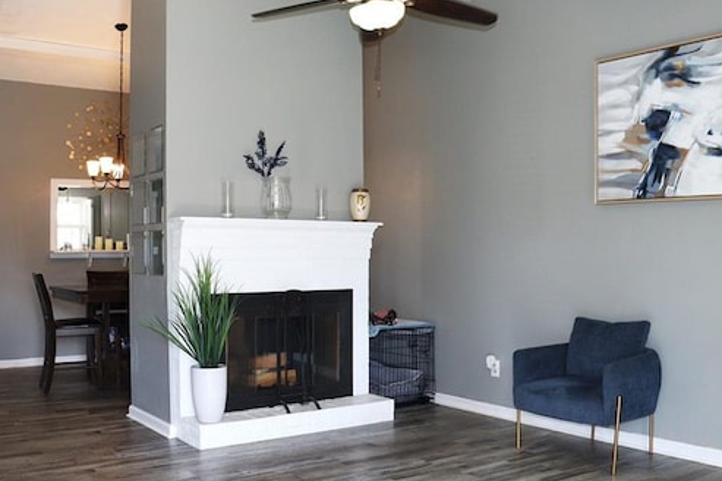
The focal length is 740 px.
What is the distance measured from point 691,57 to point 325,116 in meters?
2.41

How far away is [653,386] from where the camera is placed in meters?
4.24

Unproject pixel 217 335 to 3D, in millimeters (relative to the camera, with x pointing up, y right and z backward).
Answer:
(-579, -880, -4466)

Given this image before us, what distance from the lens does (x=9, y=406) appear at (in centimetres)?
552

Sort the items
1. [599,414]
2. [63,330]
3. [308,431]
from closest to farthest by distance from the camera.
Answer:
[599,414] < [308,431] < [63,330]

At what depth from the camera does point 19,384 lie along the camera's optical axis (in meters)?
6.47

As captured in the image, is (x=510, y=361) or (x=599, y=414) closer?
(x=599, y=414)

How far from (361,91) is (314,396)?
89.2 inches

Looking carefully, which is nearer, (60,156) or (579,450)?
(579,450)

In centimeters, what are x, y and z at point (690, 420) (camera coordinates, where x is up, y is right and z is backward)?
(-103, 188, -424)

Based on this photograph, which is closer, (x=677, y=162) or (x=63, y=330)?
(x=677, y=162)

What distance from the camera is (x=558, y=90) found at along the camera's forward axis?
4.98 m

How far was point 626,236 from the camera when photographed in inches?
181

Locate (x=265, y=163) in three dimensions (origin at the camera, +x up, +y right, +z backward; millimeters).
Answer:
(523, -649, -5007)

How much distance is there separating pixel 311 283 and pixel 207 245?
84 centimetres

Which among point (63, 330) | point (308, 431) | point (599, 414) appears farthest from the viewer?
point (63, 330)

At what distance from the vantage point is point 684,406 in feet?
14.0

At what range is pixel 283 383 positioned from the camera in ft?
16.3

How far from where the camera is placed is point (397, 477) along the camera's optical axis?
12.6 ft

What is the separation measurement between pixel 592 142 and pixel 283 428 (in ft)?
8.84

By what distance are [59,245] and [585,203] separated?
18.4ft

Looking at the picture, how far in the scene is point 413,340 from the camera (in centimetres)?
576

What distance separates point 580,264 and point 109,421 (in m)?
3.39
